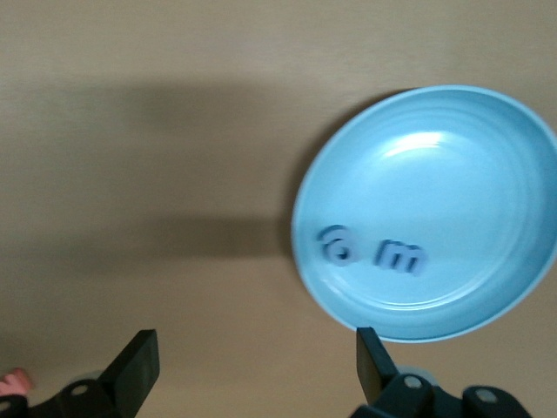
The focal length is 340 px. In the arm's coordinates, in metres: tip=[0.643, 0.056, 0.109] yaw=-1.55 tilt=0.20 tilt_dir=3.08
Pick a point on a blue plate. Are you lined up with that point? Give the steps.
Blue plate: pixel (487, 287)
Where the gripper would land: (267, 241)
Gap right in the picture ≈ 0.179 m
Gap up in the picture ≈ -0.040 m
Picture right, in the arm's axes = (cos(yaw), sin(yaw)) = (cos(-1.55), sin(-1.55)) = (0.021, -1.000)
Picture up, in the arm's axes = (-sin(yaw), cos(yaw)) = (1.000, 0.021)
Move = gap right × picture right + gap up × picture up = 0.179 × (0.021, -1.000) + (-0.040) × (1.000, 0.021) = (-0.036, -0.180) m
Target = tip + move = (0.643, 0.056) + (-0.036, -0.180) = (0.607, -0.124) m
Length of the move = √((-0.036)² + (-0.180)²) = 0.184 m
Lined up (within 0.02 m)? 0.184 ≥ 0.02, so no
